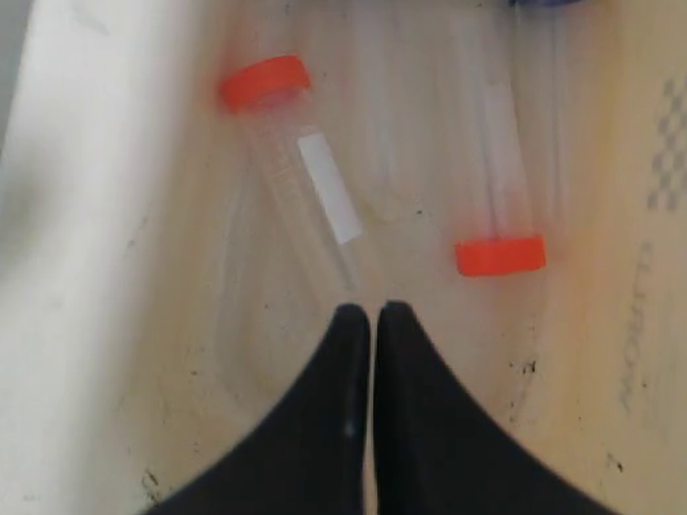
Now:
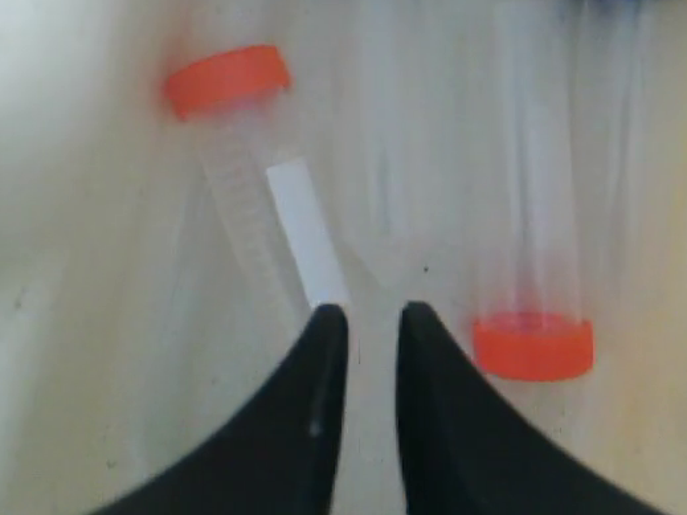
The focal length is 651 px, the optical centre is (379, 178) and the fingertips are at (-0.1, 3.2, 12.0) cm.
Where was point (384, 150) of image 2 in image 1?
[381, 127]
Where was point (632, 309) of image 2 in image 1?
[573, 225]
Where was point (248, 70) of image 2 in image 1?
[280, 73]
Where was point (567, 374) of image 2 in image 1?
[524, 266]
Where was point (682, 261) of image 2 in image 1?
[605, 187]
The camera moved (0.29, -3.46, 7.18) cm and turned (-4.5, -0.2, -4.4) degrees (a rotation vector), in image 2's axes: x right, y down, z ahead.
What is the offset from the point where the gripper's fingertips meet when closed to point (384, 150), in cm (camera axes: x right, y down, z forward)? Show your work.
In image 1: (381, 127)
Lens distortion: small
Without the rotation = (381, 127) rotated by (4.5, 0.2, 4.4) degrees = (389, 76)
Disparity in y = 76 - 150 = -74 px
Pixels from centre = 76 - 178 = -102 px
Depth = (focal length * move down - pixels from centre * move ahead) / disparity = (651 * (-3.46) - (-102) * 7.18) / (-74) = (-2252.46 - (-732.36)) / (-74) = -1520.1 / (-74) = 20.5 cm
Right of the camera = (x - centre x) * depth / focal length = (384 - 379) * 20.5 / 651 = 0.2 cm
Down from the camera = (y - centre y) * depth / focal length = (150 - 178) * 20.5 / 651 = -0.9 cm
Offset = (right, down, depth) - fingertips = (0.2, -0.9, 20.5) - (-0.1, 3.2, 12.0) = (0.3, -4.1, 8.5) cm
If I closed now, would that point be between the fingertips? no
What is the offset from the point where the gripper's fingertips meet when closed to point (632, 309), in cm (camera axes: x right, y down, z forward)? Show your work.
In image 1: (573, 225)
Lens distortion: small
Without the rotation = (573, 225) rotated by (4.5, 0.2, 4.4) degrees = (573, 189)
Disparity in y = 189 - 309 = -120 px
Pixels from centre = 189 - 178 = 11 px
Depth = (focal length * move down - pixels from centre * move ahead) / disparity = (651 * (-3.46) - 11 * 7.18) / (-120) = (-2252.46 - 78.98) / (-120) = -2331.44 / (-120) = 19.4 cm
Right of the camera = (x - centre x) * depth / focal length = (632 - 379) * 19.4 / 651 = 7.5 cm
Down from the camera = (y - centre y) * depth / focal length = (309 - 178) * 19.4 / 651 = 3.9 cm
Offset = (right, down, depth) - fingertips = (7.5, 3.9, 19.4) - (-0.1, 3.2, 12.0) = (7.6, 0.7, 7.4) cm
If I closed now, would that point be between the fingertips? no
